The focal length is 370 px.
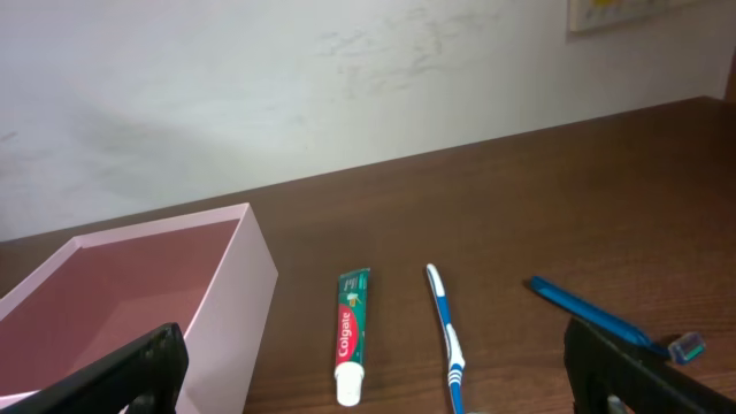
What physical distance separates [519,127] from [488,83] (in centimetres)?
9.4

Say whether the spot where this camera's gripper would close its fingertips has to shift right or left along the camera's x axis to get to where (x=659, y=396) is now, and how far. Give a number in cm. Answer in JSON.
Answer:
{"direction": "right", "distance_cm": 5.1}

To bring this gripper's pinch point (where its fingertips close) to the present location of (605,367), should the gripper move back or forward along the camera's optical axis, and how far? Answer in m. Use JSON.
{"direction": "back", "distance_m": 0.018}

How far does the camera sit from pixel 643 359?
0.070 meters

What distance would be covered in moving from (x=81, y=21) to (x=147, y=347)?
62.2 cm

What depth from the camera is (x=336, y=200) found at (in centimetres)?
53.7

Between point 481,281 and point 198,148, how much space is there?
0.491 meters

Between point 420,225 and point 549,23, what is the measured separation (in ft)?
1.187

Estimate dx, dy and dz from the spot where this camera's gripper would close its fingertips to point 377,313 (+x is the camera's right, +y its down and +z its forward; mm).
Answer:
(12, 61, 237)

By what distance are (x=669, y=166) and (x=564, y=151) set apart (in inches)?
4.86

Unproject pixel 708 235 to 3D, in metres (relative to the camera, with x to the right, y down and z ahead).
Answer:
(0.309, 0.026, 0.331)

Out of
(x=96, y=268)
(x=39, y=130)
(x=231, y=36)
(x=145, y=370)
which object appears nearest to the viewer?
(x=145, y=370)

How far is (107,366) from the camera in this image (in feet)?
0.232

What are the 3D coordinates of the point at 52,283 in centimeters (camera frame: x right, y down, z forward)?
(-29.1, 7.2, 34.4)

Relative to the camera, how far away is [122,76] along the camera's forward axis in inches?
21.59

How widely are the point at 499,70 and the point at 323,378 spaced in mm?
497

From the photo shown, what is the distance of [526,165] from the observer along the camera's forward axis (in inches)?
20.27

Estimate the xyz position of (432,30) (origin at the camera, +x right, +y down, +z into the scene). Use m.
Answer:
(0.098, -0.251, 0.533)

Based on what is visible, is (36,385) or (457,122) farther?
(457,122)

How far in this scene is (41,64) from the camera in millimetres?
536

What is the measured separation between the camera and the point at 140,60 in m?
0.539

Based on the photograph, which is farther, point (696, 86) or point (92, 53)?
point (696, 86)

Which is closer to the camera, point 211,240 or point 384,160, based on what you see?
point 211,240

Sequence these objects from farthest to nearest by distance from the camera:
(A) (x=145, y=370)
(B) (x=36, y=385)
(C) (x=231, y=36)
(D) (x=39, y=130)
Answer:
(D) (x=39, y=130) > (C) (x=231, y=36) > (B) (x=36, y=385) > (A) (x=145, y=370)

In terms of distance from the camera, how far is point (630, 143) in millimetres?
509

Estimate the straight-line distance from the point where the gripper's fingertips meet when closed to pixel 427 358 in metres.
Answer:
0.209

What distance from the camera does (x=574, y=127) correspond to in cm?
59.3
